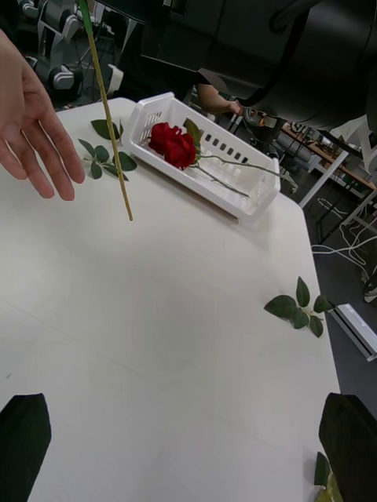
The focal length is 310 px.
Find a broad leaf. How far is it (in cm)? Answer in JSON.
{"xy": [302, 295], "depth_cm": 61.7}
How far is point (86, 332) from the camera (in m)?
0.35
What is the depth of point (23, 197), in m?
0.46
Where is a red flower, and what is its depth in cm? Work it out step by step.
Location: (177, 149)
Edge pixels: (151, 130), (194, 158)
Size in the image = √((194 - 151)² + (158 - 130)²) = 51 px
Actual size ≈ 12.6 cm
Depth = focal length · actual size / size in the image = 310 · 12.6 / 51 = 76.6 cm
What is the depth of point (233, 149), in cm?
90.8
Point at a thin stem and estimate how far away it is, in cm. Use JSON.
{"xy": [214, 178], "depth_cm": 83.9}
